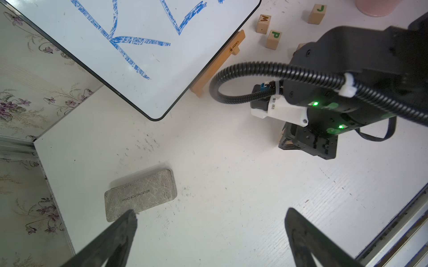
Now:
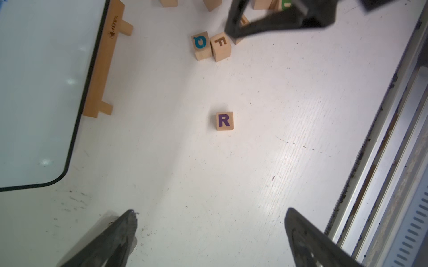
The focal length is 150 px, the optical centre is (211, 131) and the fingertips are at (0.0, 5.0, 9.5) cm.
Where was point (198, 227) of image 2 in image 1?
[228, 210]
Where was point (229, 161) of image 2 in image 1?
[274, 169]
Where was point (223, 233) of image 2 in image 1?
[247, 226]
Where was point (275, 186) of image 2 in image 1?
[307, 208]
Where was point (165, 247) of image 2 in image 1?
[196, 212]
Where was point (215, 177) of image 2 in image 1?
[258, 177]
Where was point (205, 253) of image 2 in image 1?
[225, 234]
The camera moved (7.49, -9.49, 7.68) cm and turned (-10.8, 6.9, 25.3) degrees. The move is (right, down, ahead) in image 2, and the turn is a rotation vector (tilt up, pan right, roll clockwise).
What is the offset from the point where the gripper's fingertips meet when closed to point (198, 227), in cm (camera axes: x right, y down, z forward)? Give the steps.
Same point in image 1: (228, 210)
Lens distortion: small
Corrected for the turn = (228, 210) rotated by (10.8, -6.9, -25.3) degrees = (233, 167)
Shift in y = 167 - 227 = -60 px
Pixels from centre = 167 - 131 = 36 px
Depth = (focal length * move down - pixels from centre * move ahead) / shift = (150 * (-9.49) - 36 * 7.68) / (-60) = (-1423.5 - 276.48) / (-60) = -1699.98 / (-60) = 28.3 cm
Right of the camera ~ -2.5 cm
Down from the camera ~ 17.0 cm
From the fingertips = (right, down, depth) - fingertips = (-2.5, 17.0, 28.3) - (0.0, 5.0, 9.5) = (-2.5, 12.0, 18.8) cm
Between the fingers? no
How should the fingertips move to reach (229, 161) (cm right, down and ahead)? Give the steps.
Same point in image 1: (274, 169)
Lens distortion: small
Corrected for the turn = (274, 169) rotated by (10.8, -6.9, -25.3) degrees = (257, 115)
Shift in y = 115 - 161 = -46 px
Pixels from centre = 115 - 131 = -16 px
Depth = (focal length * move down - pixels from centre * move ahead) / shift = (150 * (-9.49) - (-16) * 7.68) / (-46) = (-1423.5 - (-122.88)) / (-46) = -1300.62 / (-46) = 28.3 cm
Right of the camera ~ 3.4 cm
Down from the camera ~ 5.3 cm
From the fingertips = (right, down, depth) - fingertips = (3.4, 5.3, 28.3) - (0.0, 5.0, 9.5) = (3.4, 0.3, 18.8) cm
Between the fingers? no
